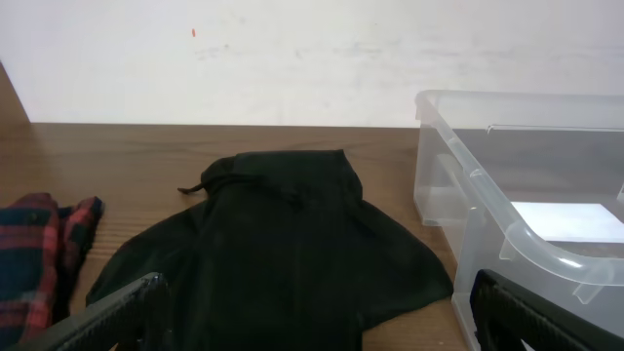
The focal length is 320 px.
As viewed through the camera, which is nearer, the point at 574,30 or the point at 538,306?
the point at 538,306

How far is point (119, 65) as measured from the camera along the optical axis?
21.19 inches

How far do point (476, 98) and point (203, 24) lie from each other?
41.8cm

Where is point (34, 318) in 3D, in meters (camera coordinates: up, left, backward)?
(-0.100, 0.197, -0.221)

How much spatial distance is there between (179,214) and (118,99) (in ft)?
1.181

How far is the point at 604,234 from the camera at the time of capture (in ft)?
1.216

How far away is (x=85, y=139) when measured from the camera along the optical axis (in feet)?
1.765

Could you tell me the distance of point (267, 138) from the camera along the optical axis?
0.558 meters

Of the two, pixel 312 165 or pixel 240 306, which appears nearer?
pixel 240 306

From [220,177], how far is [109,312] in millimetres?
309

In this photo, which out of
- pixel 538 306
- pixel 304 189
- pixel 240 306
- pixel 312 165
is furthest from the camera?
pixel 312 165

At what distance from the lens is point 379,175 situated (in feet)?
1.528

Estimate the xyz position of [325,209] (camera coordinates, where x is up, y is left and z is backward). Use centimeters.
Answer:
(-3.6, -1.3, -35.2)

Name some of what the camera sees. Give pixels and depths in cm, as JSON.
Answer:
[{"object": "plain white wall", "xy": [293, 49], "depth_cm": 52.2}]

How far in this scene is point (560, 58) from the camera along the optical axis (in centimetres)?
52.6

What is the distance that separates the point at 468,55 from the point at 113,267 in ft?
1.885

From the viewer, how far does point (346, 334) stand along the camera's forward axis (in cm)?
23.9

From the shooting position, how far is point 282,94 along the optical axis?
0.565m
